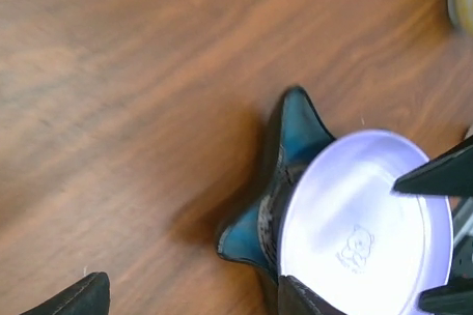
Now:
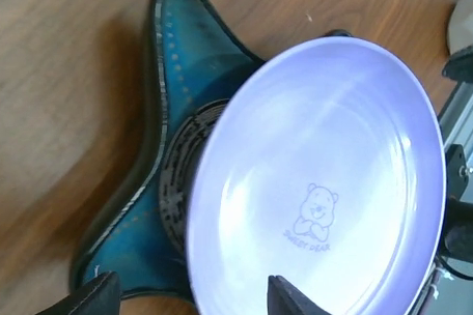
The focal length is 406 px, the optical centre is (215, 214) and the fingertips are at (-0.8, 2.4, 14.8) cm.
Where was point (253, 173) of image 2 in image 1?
[321, 208]
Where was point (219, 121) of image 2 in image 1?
[305, 173]
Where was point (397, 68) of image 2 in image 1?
[421, 155]
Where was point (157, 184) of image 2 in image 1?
[259, 205]
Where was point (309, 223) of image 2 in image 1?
[353, 252]
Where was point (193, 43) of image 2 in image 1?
[296, 123]
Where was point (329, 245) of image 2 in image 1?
[365, 271]
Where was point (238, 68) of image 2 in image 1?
[319, 141]
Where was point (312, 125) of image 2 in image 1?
[361, 185]
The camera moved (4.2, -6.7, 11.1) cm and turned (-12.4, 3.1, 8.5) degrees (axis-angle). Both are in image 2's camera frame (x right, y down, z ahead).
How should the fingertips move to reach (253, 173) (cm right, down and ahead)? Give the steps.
Same point in image 1: (321, 208)
Lens distortion: small
Without the rotation = (321, 208) rotated by (12.4, -3.1, -8.5) degrees = (292, 105)
Disparity in y = 105 − 173 = -68 px
Pixels from centre = 105 − 214 = -109 px
Depth = (focal length × move down − pixels from centre × move ahead) / disparity = (406 × (-6.7) − (-109) × 11.1) / (-68) = (-2720.2 − (-1209.9)) / (-68) = -1510.3 / (-68) = 22.2 cm
Right of the camera = (x − centre x) × depth / focal length = (253 − 215) × 22.2 / 406 = 2.1 cm
Down from the camera = (y − centre y) × depth / focal length = (173 − 214) × 22.2 / 406 = -2.2 cm
Offset = (right, down, depth) − fingertips = (2.1, -2.2, 22.2) − (-0.8, 2.4, 14.8) = (2.9, -4.6, 7.4) cm
Would closing now pinch that exact spot? no
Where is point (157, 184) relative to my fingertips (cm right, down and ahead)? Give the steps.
Same point in image 1: (259, 205)
Lens distortion: small
Without the rotation = (259, 205) rotated by (12.4, -3.1, -8.5) degrees = (229, 111)
Disparity in y = 111 − 184 = -73 px
Pixels from centre = 111 − 214 = -103 px
Depth = (focal length × move down − pixels from centre × move ahead) / disparity = (406 × (-6.7) − (-103) × 11.1) / (-73) = (-2720.2 − (-1143.3)) / (-73) = -1576.9 / (-73) = 21.6 cm
Right of the camera = (x − centre x) × depth / focal length = (157 − 215) × 21.6 / 406 = -3.1 cm
Down from the camera = (y − centre y) × depth / focal length = (184 − 214) × 21.6 / 406 = -1.6 cm
Offset = (right, down, depth) − fingertips = (-3.1, -1.6, 21.6) − (-0.8, 2.4, 14.8) = (-2.3, -4.0, 6.8) cm
Would closing now pinch that exact spot? no
